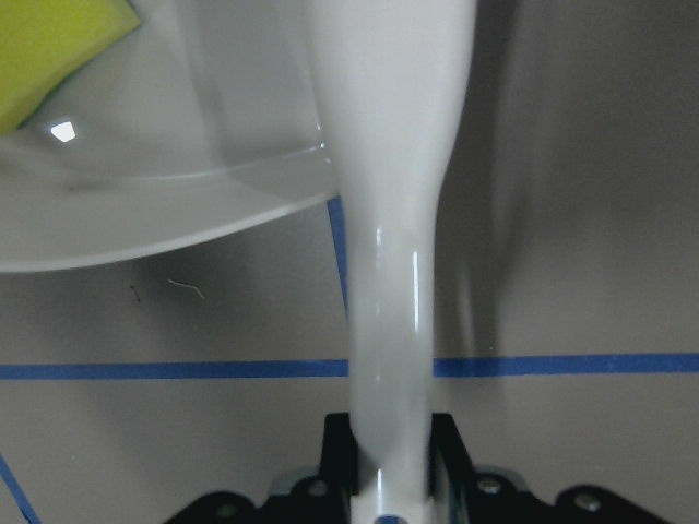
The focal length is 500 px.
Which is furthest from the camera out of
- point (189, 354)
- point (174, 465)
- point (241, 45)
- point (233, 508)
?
point (174, 465)

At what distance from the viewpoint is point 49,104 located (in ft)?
0.594

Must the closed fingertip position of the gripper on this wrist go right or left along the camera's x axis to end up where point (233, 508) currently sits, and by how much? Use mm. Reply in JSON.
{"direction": "left", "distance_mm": 36}

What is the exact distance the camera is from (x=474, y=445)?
0.234 m

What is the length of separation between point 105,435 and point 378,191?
0.235 meters

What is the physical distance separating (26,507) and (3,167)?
242mm

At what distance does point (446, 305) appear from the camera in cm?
20.3

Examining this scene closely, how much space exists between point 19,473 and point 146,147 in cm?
24.3

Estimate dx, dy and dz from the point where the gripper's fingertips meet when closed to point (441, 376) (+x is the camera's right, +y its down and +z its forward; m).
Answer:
(0.026, -0.009, 0.060)

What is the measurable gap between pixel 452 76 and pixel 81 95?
135mm

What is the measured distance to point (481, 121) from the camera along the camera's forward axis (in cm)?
17.0

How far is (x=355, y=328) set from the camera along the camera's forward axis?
13.1cm

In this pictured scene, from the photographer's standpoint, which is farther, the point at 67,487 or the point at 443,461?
the point at 67,487

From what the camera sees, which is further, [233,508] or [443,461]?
[443,461]

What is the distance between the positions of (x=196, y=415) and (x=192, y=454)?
2.9 centimetres

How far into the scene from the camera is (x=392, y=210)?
0.402ft

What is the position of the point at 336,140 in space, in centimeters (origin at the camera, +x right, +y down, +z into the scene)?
(-0.5, -2.9, 12.4)

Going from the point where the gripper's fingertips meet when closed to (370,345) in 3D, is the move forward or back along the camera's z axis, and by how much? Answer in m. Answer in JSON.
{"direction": "back", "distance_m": 0.030}

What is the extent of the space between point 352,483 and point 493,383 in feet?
0.340

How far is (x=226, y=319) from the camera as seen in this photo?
22.5 cm

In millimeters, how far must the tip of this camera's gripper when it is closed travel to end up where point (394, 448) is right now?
29

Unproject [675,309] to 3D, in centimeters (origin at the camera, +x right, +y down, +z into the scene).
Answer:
(12.0, 1.9, 18.8)

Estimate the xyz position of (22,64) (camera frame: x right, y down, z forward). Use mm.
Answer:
(-106, -62, 160)

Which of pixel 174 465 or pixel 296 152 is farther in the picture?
pixel 174 465

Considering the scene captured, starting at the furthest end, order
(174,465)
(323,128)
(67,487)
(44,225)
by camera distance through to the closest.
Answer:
(67,487) > (174,465) > (44,225) > (323,128)

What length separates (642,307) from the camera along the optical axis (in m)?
0.190

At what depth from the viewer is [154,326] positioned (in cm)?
23.3
